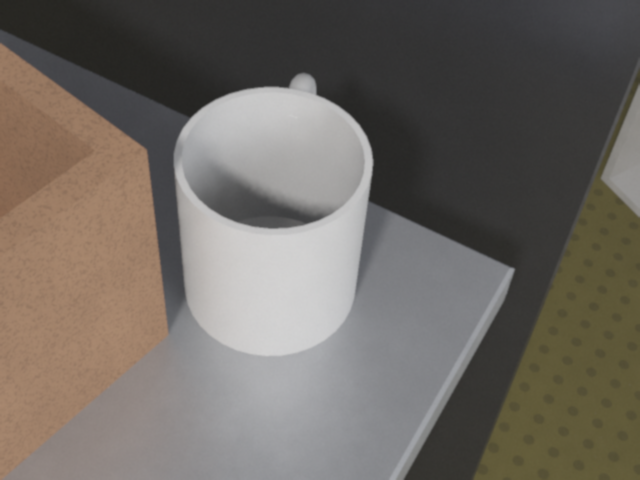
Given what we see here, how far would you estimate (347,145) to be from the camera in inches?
16.82

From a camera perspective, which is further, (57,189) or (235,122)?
(235,122)

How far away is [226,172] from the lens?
456 mm

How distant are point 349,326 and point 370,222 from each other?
0.061 m

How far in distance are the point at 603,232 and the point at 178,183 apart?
1381 mm

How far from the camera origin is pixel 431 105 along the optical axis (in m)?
0.566

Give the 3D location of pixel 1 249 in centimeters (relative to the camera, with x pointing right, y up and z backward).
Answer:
(-10.2, -0.3, -32.8)

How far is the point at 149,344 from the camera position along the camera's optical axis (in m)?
0.443

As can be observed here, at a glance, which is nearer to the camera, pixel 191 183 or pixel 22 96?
pixel 22 96

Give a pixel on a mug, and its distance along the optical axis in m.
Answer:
(271, 185), 0.473 m

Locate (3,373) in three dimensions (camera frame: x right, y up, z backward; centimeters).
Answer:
(-11.2, -4.7, -36.5)

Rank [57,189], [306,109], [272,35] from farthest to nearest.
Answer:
[272,35], [306,109], [57,189]

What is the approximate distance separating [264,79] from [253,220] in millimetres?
160

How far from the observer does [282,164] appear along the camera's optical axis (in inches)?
18.16

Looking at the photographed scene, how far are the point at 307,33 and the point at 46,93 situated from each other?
23.3 cm

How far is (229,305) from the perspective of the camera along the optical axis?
424 millimetres

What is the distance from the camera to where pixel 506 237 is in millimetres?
610

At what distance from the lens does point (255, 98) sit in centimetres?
42.7
